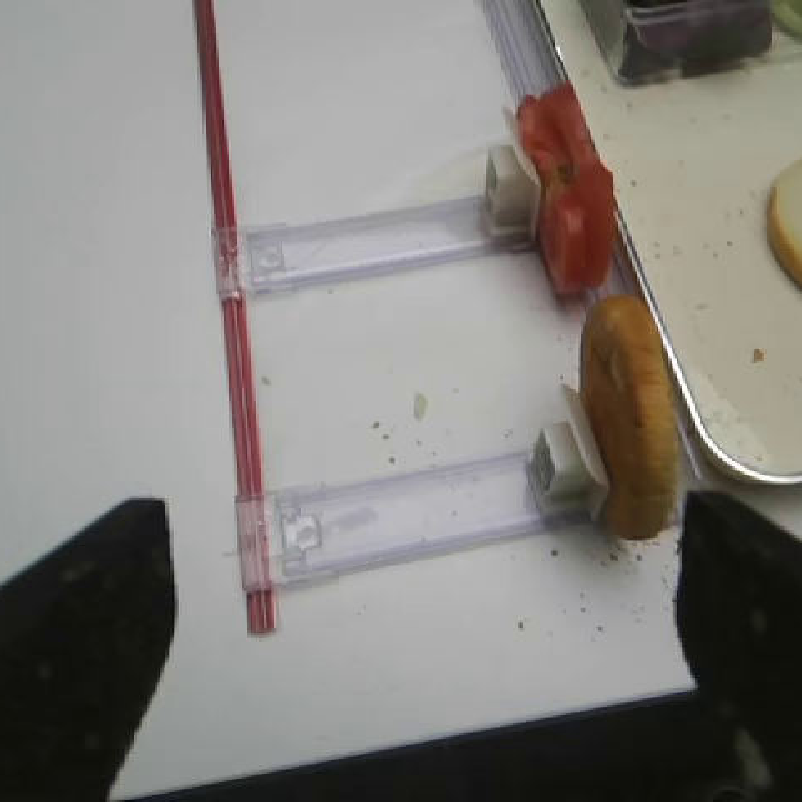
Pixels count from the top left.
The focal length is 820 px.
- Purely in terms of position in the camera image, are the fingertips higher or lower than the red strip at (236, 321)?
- Lower.
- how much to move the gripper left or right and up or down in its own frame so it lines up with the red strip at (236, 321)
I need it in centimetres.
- 8 centimetres to the left; 5 centimetres down.
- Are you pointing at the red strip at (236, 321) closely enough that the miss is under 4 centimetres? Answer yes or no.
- No.
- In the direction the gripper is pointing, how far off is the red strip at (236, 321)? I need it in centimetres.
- Approximately 26 centimetres.
